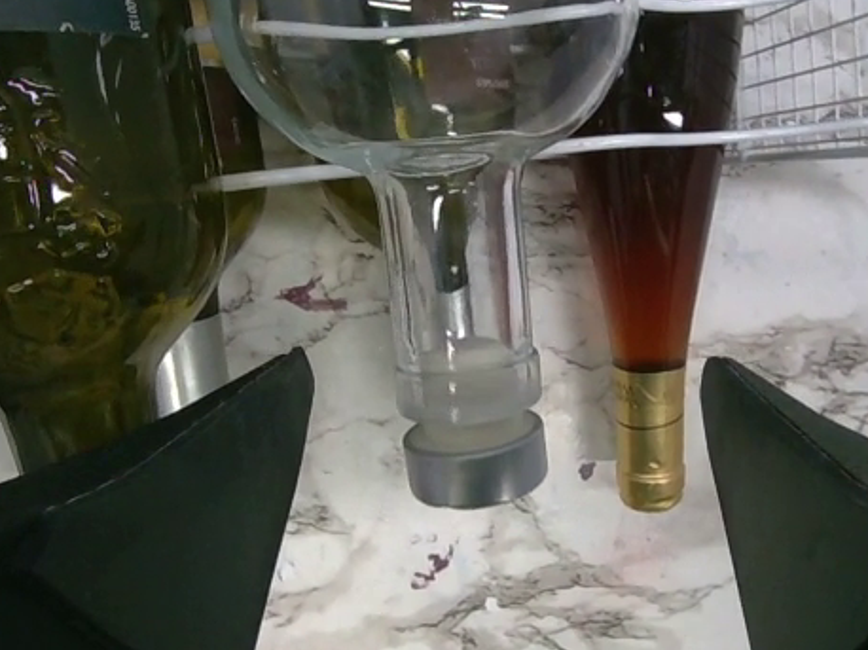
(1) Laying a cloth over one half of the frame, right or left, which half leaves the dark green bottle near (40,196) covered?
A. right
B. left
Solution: B
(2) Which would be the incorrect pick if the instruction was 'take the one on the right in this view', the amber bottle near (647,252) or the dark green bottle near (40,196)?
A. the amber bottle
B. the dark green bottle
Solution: B
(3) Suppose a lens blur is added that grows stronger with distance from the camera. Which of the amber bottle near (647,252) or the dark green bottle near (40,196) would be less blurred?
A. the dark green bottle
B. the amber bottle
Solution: A
